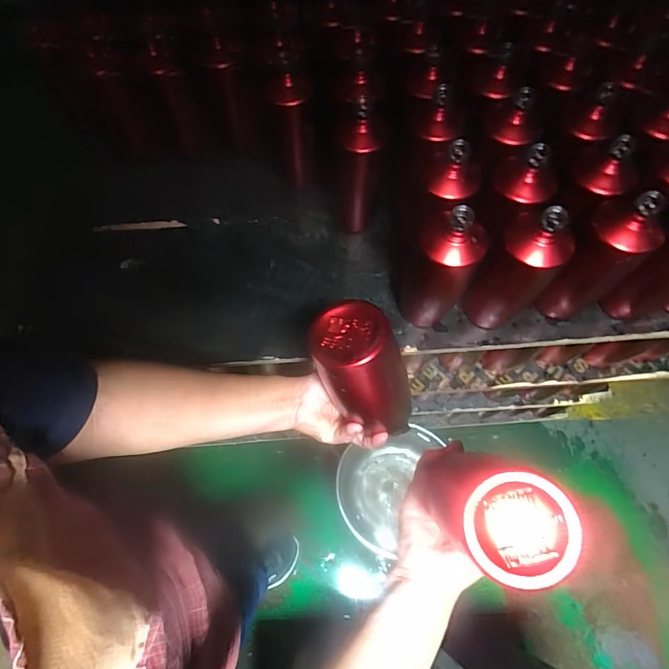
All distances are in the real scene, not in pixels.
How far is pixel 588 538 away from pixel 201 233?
1.29m

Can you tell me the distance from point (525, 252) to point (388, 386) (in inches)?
9.49

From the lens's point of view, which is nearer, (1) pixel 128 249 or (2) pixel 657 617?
(1) pixel 128 249

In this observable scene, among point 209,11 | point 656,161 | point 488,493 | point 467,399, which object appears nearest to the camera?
point 488,493

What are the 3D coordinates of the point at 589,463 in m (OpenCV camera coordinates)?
(0.785, 0.399, 1.273)

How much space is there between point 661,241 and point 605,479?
105.9 cm

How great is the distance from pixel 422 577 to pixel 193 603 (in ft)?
0.84

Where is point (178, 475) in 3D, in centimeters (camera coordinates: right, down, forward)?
(-47.1, 42.4, 118.2)

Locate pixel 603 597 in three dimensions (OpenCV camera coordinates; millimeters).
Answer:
(720, 709, 1102)

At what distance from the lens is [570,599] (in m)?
1.09

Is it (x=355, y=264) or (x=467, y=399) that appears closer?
(x=355, y=264)

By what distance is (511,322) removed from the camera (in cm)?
61.3

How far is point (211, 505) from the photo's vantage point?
1.16 meters

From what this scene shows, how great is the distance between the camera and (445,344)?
2.009 feet

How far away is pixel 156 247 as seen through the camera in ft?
2.23

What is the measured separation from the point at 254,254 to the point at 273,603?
970 mm

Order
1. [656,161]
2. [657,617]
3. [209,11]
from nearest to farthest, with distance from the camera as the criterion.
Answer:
[656,161], [209,11], [657,617]

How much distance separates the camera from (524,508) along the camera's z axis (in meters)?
0.26

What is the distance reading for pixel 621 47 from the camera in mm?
597

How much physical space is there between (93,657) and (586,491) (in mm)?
1432

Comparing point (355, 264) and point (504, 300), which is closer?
point (504, 300)

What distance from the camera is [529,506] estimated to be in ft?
0.85

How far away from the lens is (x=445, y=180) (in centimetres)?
50.1
